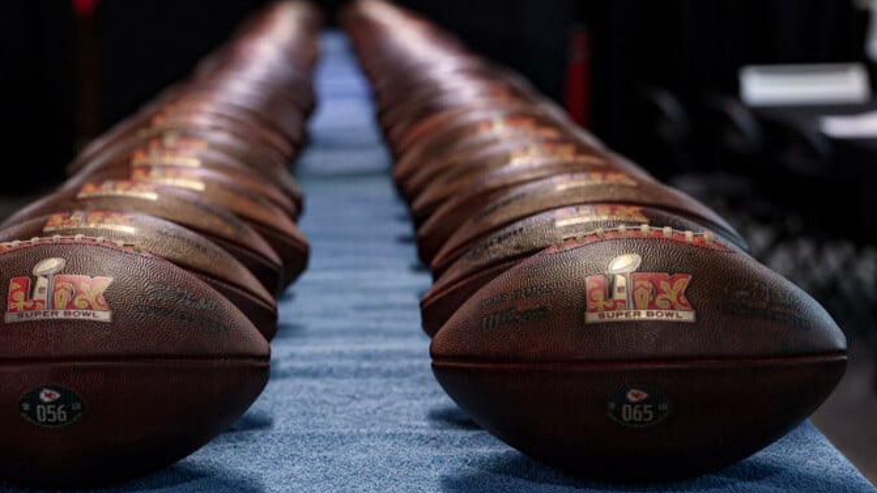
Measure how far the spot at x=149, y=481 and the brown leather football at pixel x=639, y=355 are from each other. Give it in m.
0.36 m.
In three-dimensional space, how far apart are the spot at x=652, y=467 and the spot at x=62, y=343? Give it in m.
0.41 m.
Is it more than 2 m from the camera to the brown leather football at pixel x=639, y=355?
No.
